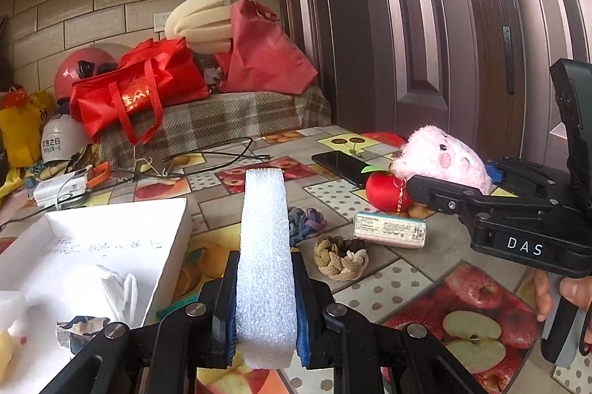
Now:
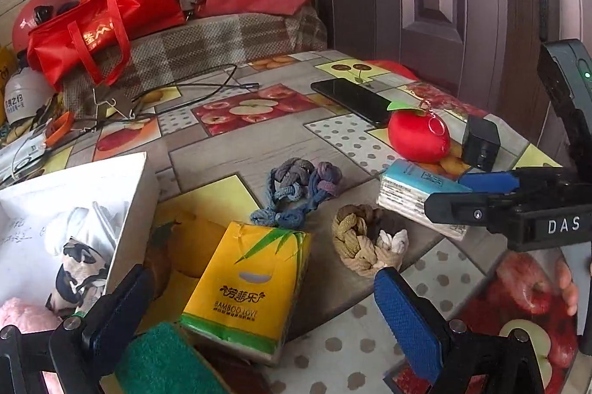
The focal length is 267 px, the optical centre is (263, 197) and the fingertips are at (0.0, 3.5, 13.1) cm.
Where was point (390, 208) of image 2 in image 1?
[356, 238]
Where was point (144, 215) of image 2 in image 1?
[183, 243]
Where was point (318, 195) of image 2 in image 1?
[305, 230]
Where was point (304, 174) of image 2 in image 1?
[297, 217]
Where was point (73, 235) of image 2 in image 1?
[121, 253]
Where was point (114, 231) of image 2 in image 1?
[158, 252]
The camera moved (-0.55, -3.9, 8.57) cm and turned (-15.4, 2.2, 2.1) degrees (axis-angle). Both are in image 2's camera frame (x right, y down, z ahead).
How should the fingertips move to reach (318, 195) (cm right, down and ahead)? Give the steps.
Match in image 1: (305, 230)
Lens distortion: small
Corrected for the turn = (305, 230) rotated by (15.4, -2.2, -2.1) degrees = (294, 156)
Disparity in y = 156 - 195 = -39 px
Pixels from centre = 156 - 197 = -41 px
Depth = (focal length * move down - pixels from centre * move ahead) / disparity = (267 * (-3.9) - (-41) * 8.57) / (-39) = (-1041.3 - (-351.37)) / (-39) = -689.93 / (-39) = 17.7 cm
Right of the camera = (x - centre x) * depth / focal length = (318 - 263) * 17.7 / 267 = 3.6 cm
Down from the camera = (y - centre y) * depth / focal length = (195 - 197) * 17.7 / 267 = -0.1 cm
From the fingertips = (right, down, depth) - fingertips = (3.6, -0.1, 17.7) - (0.0, 3.5, 13.1) = (3.6, -3.6, 4.6) cm
Between the fingers? no
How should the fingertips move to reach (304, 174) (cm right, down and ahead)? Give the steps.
Match in image 1: (297, 217)
Lens distortion: small
Corrected for the turn = (297, 217) rotated by (15.4, -2.2, -2.1) degrees = (286, 144)
Disparity in y = 144 - 174 = -30 px
Pixels from centre = 144 - 197 = -53 px
Depth = (focal length * move down - pixels from centre * move ahead) / disparity = (267 * (-3.9) - (-53) * 8.57) / (-30) = (-1041.3 - (-454.21)) / (-30) = -587.09 / (-30) = 19.6 cm
Right of the camera = (x - centre x) * depth / focal length = (304 - 263) * 19.6 / 267 = 3.0 cm
Down from the camera = (y - centre y) * depth / focal length = (174 - 197) * 19.6 / 267 = -1.7 cm
From the fingertips = (right, down, depth) - fingertips = (3.0, -1.7, 19.6) - (0.0, 3.5, 13.1) = (3.0, -5.2, 6.5) cm
Between the fingers? no
